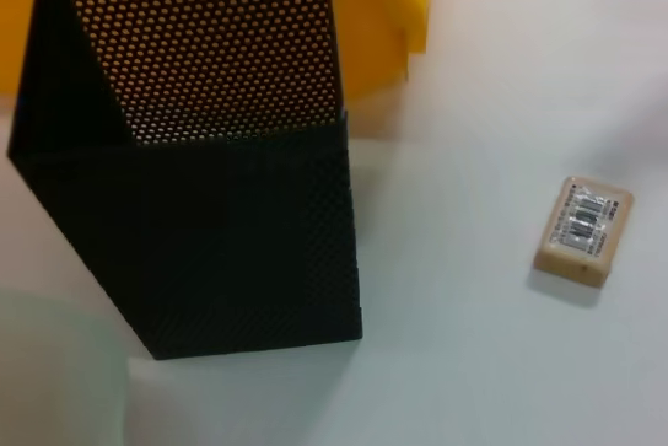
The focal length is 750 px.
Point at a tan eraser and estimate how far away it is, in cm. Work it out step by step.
Location: (591, 213)
Endpoints: (568, 277), (599, 183)
Size in pixels = √((599 − 568)² + (277 − 183)²) = 99 px
Real size ≈ 3.4 cm
Depth = focal length × real size / size in pixels = 750 × 3.4 / 99 = 25.8 cm
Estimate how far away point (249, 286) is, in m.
0.212
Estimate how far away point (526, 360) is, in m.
0.239
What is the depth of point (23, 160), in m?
0.157
